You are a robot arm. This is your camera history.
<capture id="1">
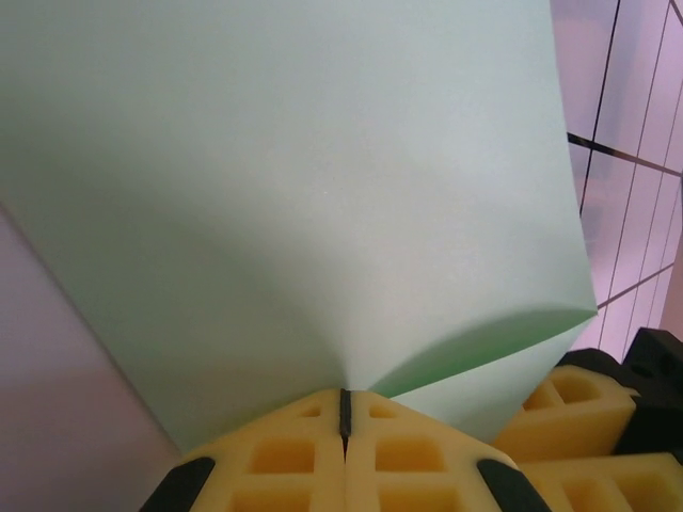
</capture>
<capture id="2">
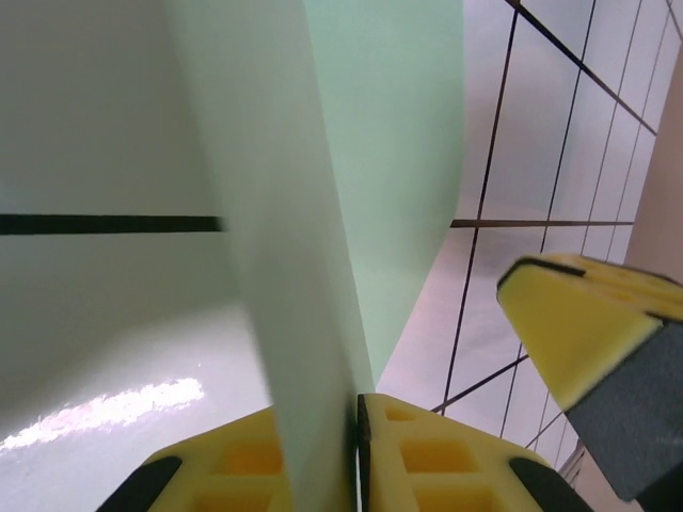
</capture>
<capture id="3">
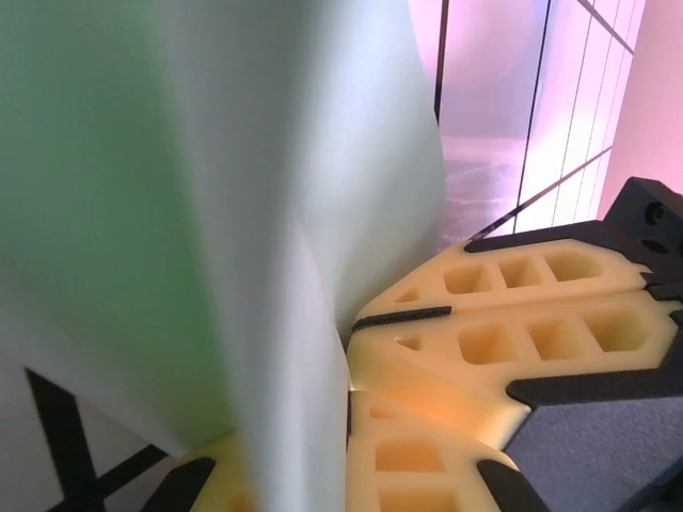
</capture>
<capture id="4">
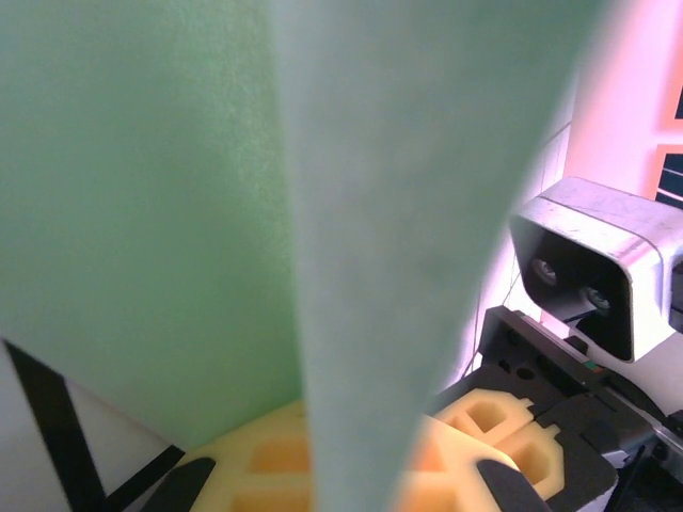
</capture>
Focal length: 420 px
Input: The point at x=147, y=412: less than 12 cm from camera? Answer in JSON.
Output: {"answer": true}
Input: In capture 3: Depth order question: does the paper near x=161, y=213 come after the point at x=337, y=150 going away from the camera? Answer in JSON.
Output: {"answer": false}
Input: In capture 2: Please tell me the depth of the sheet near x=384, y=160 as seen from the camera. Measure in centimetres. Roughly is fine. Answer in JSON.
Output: {"answer_cm": 15}
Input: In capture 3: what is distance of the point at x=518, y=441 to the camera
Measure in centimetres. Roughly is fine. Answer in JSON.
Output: {"answer_cm": 8}
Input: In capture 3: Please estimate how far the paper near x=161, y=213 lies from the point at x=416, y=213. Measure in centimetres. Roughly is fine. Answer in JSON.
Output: {"answer_cm": 8}
